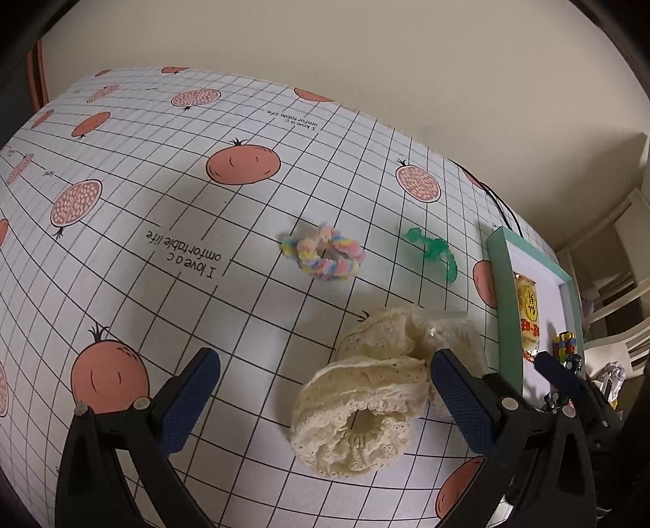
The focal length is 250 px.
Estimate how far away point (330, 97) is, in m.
0.362
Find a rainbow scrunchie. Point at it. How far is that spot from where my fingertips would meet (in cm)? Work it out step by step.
Where the fingertips would meet: pixel (323, 344), depth ≈ 13.1 cm
Rainbow scrunchie: pixel (326, 239), depth ≈ 15.5 cm
Ahead = object depth - fingertip depth = 15.5 - 13.1 = 2.4 cm
Right of the fingertips ≈ 0.1 cm
Down from the fingertips ≈ -6.0 cm
Straight-line distance = √(ahead² + right² + down²) = √(2.4² + 0.1² + (-6.0)²) = 6.5 cm
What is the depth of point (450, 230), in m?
0.250
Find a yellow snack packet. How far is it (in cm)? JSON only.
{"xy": [527, 294], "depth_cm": 20.9}
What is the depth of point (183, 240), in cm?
16.2
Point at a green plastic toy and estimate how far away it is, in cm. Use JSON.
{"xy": [436, 248], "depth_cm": 20.9}
